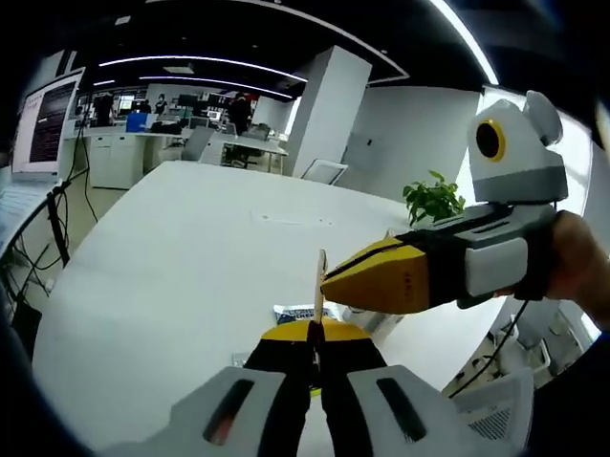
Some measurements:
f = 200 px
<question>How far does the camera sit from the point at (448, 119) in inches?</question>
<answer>76.8</answer>
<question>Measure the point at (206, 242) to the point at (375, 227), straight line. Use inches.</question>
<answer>26.2</answer>
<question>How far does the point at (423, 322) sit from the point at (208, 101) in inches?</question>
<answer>219.9</answer>
